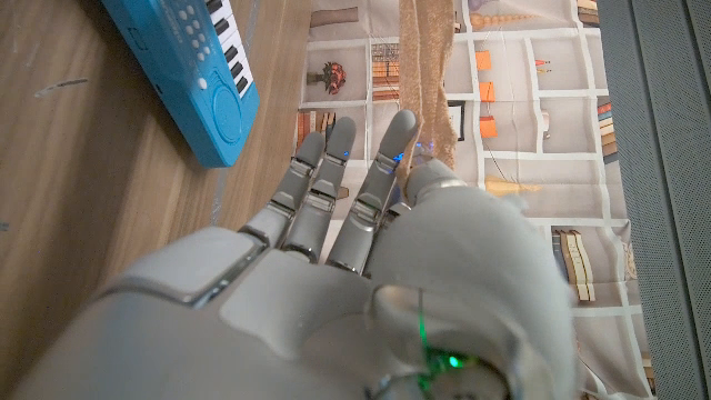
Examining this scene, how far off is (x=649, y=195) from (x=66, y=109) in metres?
1.888

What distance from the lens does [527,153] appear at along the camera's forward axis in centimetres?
64.8

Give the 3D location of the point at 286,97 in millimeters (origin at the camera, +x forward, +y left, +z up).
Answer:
(606, 182, 252)

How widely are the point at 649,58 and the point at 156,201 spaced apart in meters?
2.036

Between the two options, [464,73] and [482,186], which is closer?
[482,186]

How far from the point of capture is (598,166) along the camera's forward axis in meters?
0.640

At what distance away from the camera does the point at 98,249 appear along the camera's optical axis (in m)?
0.214

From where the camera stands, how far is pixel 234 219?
420 millimetres

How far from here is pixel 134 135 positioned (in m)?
0.239

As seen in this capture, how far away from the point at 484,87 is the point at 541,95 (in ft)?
0.501

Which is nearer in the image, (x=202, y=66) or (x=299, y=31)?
(x=202, y=66)

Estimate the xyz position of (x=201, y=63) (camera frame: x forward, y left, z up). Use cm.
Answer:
(25.2, 16.1, 13.6)

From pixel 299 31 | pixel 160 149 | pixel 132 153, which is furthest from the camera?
pixel 299 31

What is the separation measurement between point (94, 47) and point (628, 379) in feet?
3.287

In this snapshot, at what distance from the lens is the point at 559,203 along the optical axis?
0.628m

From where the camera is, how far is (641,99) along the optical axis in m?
1.253

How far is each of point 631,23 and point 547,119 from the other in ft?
4.391

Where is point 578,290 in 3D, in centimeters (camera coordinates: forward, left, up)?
(58.7, -51.7, -18.0)

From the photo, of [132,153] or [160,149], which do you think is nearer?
[132,153]

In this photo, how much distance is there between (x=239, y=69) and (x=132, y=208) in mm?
209

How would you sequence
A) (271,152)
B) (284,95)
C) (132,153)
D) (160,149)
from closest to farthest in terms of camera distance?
(132,153) → (160,149) → (271,152) → (284,95)

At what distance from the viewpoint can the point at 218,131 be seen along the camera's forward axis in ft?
0.928

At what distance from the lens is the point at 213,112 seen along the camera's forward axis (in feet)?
0.898
